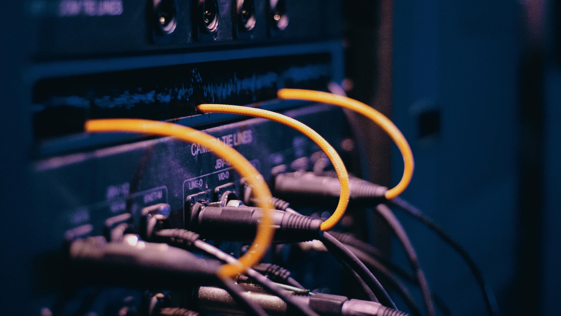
Operator: What is the depth value of the cable strain relief at (176, 237)? Answer in mm. Return JSON.
Robot: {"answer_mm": 442}
Operator: The cable connector at (137, 262) closer than 200 mm to the lens? Return JSON.
Robot: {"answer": false}
Operator: Range to the spot at (238, 226)? Answer in mm. Return JSON.
Robot: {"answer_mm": 465}
Operator: What's the distance from my viewpoint to the spot at (264, 26)? Answer in mm. Return JSON.
Robot: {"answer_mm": 539}
Operator: Can you tell how far the spot at (191, 33) is from the camera? Answer in mm. Return JSON.
Robot: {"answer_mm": 478}
